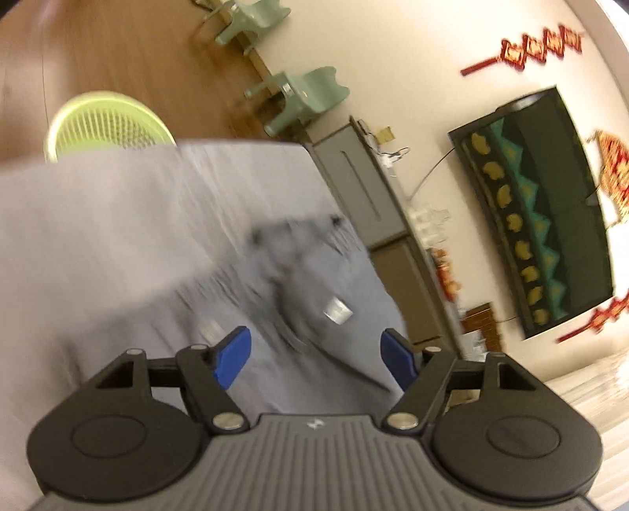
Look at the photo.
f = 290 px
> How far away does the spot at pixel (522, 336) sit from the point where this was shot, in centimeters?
It's 161.6 centimeters away.
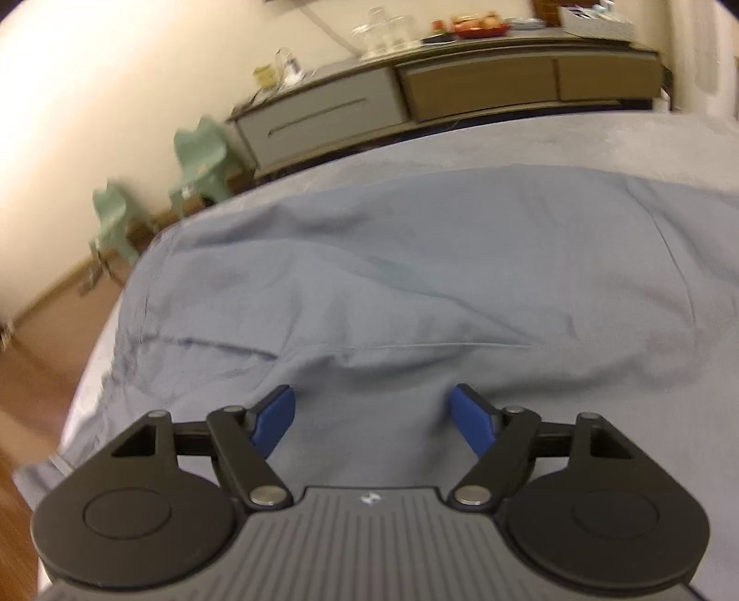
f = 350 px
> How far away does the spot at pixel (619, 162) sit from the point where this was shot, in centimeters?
It's 23.6 centimeters away.
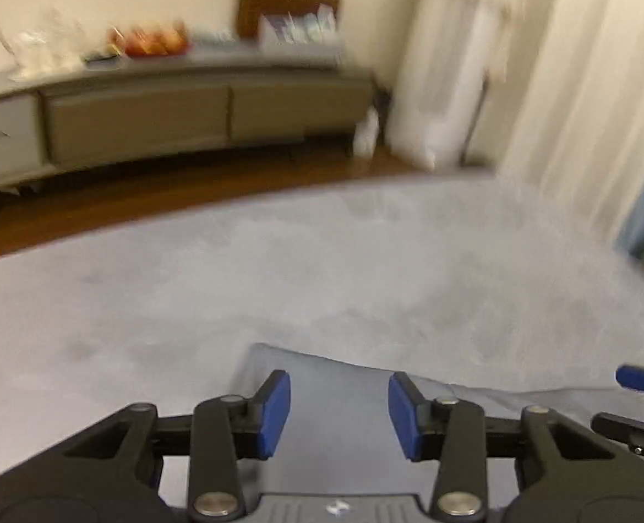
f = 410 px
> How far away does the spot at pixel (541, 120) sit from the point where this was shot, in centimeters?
It's 162.5 centimeters away.
